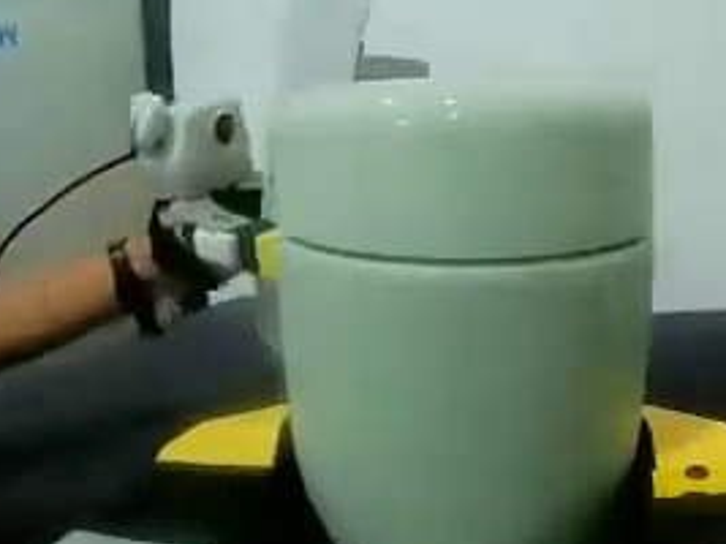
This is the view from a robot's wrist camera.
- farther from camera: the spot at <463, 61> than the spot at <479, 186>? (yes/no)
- Yes
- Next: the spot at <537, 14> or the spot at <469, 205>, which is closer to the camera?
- The spot at <469, 205>
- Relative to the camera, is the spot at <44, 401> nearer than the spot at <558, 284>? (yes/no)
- No
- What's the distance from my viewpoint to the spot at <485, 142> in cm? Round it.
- 6 cm
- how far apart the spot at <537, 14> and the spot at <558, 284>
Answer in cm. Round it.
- 64 cm
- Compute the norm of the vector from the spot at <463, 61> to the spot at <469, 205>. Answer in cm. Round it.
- 68 cm
